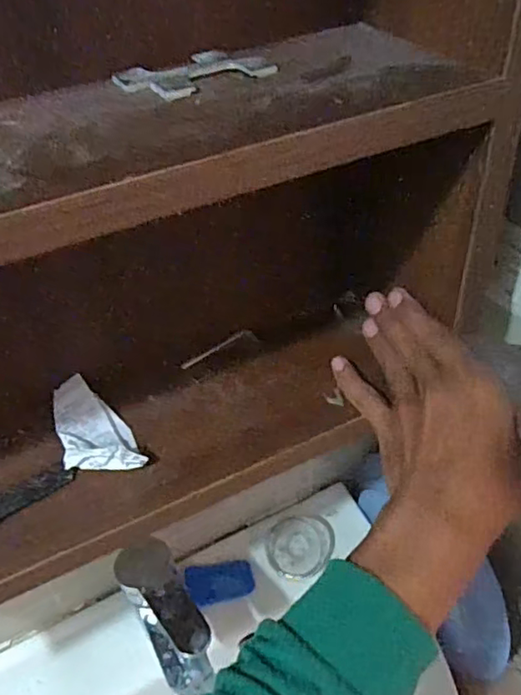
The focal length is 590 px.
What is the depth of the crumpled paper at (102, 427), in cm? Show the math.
Endpoints: (61, 384), (140, 468)
Real size ≈ 7.8 cm
Size in the image = sqrt((140 - 61)^2 + (468 - 384)^2) = 115 px
Distance = focal length * real size / size in the image = 590 * 7.8 / 115 = 40.0 cm
